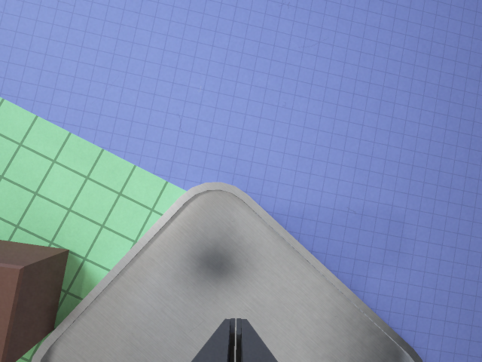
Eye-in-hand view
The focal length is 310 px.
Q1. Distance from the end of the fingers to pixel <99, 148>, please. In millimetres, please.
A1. I estimate 149 mm.

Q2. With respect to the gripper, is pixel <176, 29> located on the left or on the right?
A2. Left for pixel <176, 29>.

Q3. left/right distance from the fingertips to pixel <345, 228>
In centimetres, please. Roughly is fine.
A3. Approximately 8 cm to the right.

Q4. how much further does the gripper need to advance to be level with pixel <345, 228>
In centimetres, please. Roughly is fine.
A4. 7 cm in the pointing direction.

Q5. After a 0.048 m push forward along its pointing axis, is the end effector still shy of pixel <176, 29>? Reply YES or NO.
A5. YES

